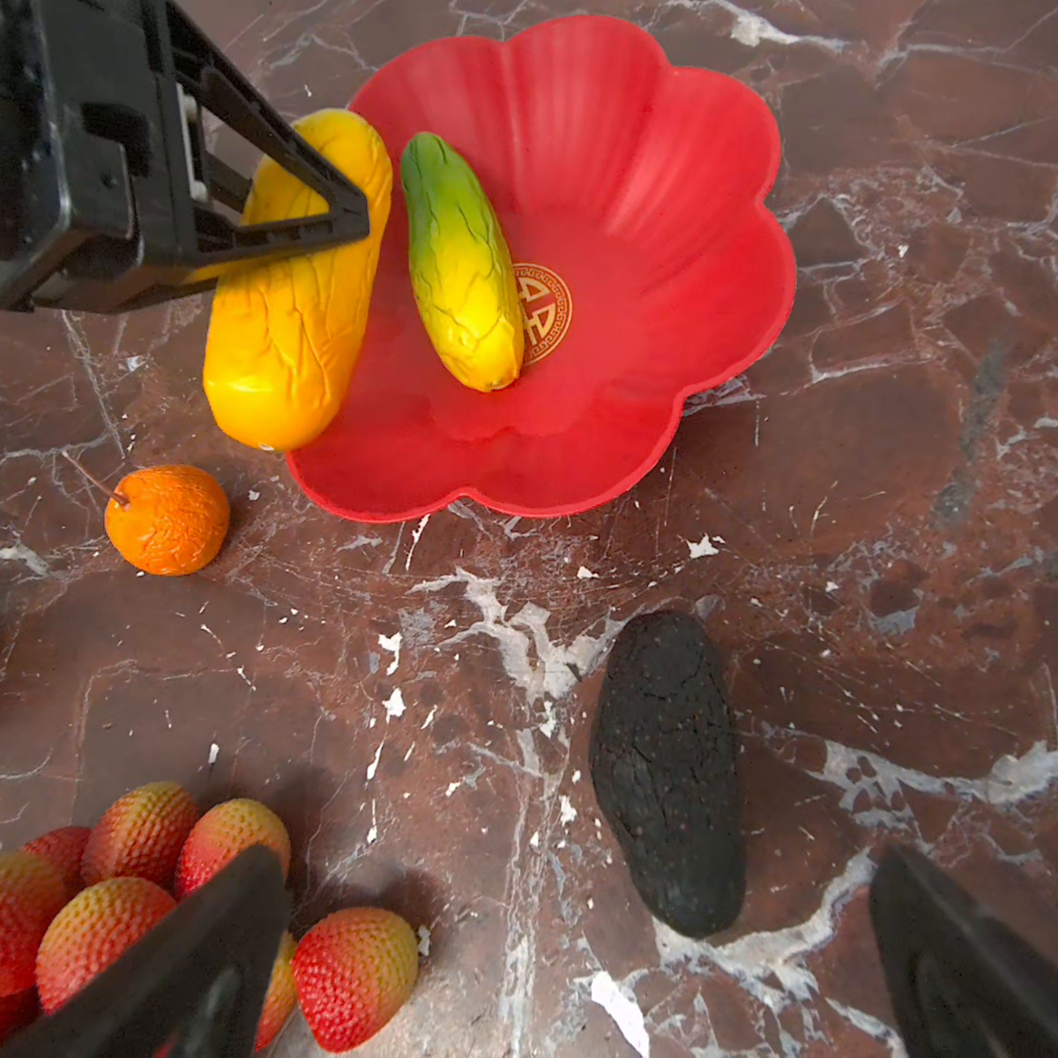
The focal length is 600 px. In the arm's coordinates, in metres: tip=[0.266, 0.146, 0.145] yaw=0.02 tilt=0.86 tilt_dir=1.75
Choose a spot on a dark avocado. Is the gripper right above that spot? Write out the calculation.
Dark avocado: at (666, 747)
Going straight down, the gripper lands at: (624, 828)
Error right in the picture ≈ 0.014 m
Error up in the picture ≈ 0.022 m
Picture right, in the arm's axes = (cos(yaw), sin(yaw)) = (cos(0.02), sin(0.02)) = (1.000, 0.020)
Picture up, in the arm's axes = (-sin(yaw), cos(yaw)) = (-0.020, 1.000)
Move = error right × picture right + error up × picture up = 0.014 × (1.000, 0.020) + 0.022 × (-0.020, 1.000) = (0.014, 0.022) m
Target = tip + move = (0.266, 0.146) + (0.014, 0.022) = (0.280, 0.168) m
Distance to move = √(0.014² + 0.022²) = 0.026 m
Lined up (within 0.02 m)? 0.026 ≥ 0.02, so no
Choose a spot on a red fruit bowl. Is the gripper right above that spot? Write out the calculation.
Red fruit bowl: at (620, 152)
Going straight down, the gripper lands at: (624, 828)
Error right in the picture ≈ 0.009 m
Error up in the picture ≈ 0.284 m
Picture right, in the arm's axes = (cos(yaw), sin(yaw)) = (cos(0.02), sin(0.02)) = (1.000, 0.020)
Picture up, in the arm's axes = (-sin(yaw), cos(yaw)) = (-0.020, 1.000)
Move = error right × picture right + error up × picture up = 0.009 × (1.000, 0.020) + 0.284 × (-0.020, 1.000) = (0.003, 0.284) m
Target = tip + move = (0.266, 0.146) + (0.003, 0.284) = (0.269, 0.430) m
Distance to move = √(0.003² + 0.284²) = 0.284 m
Lined up (within 0.02 m)? 0.284 ≥ 0.02, so no
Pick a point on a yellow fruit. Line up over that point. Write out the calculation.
Yellow fruit: at (290, 310)
Going straight down, the gripper lands at: (624, 828)
Error right in the picture ≈ -0.105 m
Error up in the picture ≈ 0.157 m
Picture right, in the arm's axes = (cos(yaw), sin(yaw)) = (cos(0.02), sin(0.02)) = (1.000, 0.020)
Picture up, in the arm's axes = (-sin(yaw), cos(yaw)) = (-0.020, 1.000)
Move = error right × picture right + error up × picture up = -0.105 × (1.000, 0.020) + 0.157 × (-0.020, 1.000) = (-0.108, 0.155) m
Target = tip + move = (0.266, 0.146) + (-0.108, 0.155) = (0.158, 0.301) m
Distance to move = √((-0.108)² + 0.155²) = 0.189 m
Lined up before moving (within 0.02 m)? 0.189 ≥ 0.02, so no
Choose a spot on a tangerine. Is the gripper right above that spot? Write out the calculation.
Tangerine: at (167, 512)
Going straight down, the gripper lands at: (624, 828)
Error right in the picture ≈ -0.193 m
Error up in the picture ≈ 0.116 m
Picture right, in the arm's axes = (cos(yaw), sin(yaw)) = (cos(0.02), sin(0.02)) = (1.000, 0.020)
Picture up, in the arm's axes = (-sin(yaw), cos(yaw)) = (-0.020, 1.000)
Move = error right × picture right + error up × picture up = -0.193 × (1.000, 0.020) + 0.116 × (-0.020, 1.000) = (-0.195, 0.112) m
Target = tip + move = (0.266, 0.146) + (-0.195, 0.112) = (0.071, 0.258) m
Distance to move = √((-0.195)² + 0.112²) = 0.225 m
Lined up (within 0.02 m)? 0.225 ≥ 0.02, so no
